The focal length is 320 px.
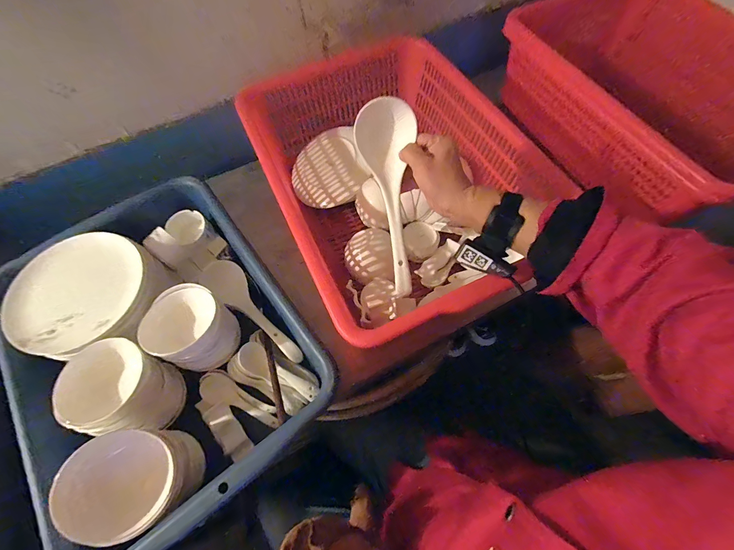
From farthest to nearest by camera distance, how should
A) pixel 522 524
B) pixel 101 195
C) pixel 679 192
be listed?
pixel 101 195, pixel 679 192, pixel 522 524

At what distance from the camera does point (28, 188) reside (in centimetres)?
61.8

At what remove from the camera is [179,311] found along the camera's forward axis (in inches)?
20.13

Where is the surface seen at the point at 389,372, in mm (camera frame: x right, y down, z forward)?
(47, 205, 675)

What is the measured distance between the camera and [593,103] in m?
0.61

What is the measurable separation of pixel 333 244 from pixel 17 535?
620 millimetres

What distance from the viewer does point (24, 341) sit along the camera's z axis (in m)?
0.47

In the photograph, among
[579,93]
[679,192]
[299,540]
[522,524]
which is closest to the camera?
[522,524]

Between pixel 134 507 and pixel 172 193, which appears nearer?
pixel 134 507

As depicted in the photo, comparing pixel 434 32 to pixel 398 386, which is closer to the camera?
pixel 398 386

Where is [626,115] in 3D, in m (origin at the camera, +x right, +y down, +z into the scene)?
(0.454, -0.280, 0.563)

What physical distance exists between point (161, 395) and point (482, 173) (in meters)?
0.70

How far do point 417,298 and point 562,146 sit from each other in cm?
49.3

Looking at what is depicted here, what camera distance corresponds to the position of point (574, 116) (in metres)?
0.66

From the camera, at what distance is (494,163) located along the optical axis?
62.8 cm

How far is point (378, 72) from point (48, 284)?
30.54 inches

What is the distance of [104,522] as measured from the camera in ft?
1.20

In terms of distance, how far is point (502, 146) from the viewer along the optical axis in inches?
23.57

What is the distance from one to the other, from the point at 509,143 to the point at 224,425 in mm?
690

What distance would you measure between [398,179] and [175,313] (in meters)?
0.40

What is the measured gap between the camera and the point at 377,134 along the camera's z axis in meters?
0.40

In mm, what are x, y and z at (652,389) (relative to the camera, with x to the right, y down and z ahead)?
(247, 99, 278)

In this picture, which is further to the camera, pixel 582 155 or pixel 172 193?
pixel 582 155
